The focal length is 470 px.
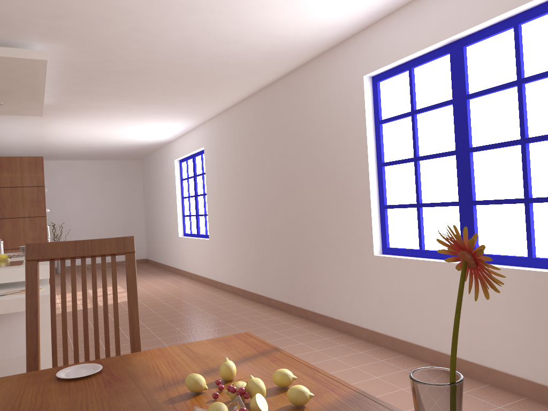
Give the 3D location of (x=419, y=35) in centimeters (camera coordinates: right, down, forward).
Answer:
(99, -116, 323)

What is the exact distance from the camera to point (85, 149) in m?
9.22

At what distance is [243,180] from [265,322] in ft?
6.58

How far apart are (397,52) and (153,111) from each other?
3.74 metres

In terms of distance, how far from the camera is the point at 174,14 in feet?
10.7

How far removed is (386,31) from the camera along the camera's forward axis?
3526 millimetres

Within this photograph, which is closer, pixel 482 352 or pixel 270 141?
pixel 482 352

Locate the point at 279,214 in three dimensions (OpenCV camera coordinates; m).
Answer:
(0.06, 0.10, 5.20)

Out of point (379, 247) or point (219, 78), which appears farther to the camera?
point (219, 78)

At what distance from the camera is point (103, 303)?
153cm

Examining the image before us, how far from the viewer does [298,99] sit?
15.4 feet

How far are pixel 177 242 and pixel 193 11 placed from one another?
20.3 ft

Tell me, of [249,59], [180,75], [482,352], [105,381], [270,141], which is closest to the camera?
[105,381]

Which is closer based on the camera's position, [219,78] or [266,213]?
[219,78]

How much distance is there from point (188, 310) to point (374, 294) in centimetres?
258

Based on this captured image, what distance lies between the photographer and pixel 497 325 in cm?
279

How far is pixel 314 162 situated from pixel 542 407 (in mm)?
2692

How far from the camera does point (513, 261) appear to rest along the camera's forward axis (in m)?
2.77

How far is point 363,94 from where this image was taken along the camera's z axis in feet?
12.5

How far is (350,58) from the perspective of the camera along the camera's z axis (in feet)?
12.9

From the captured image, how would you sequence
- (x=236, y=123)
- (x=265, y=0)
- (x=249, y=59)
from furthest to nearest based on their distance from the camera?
(x=236, y=123) > (x=249, y=59) > (x=265, y=0)

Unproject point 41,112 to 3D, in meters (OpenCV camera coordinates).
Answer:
(-2.61, -1.05, 5.32)

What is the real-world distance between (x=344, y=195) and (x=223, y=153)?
9.47 feet
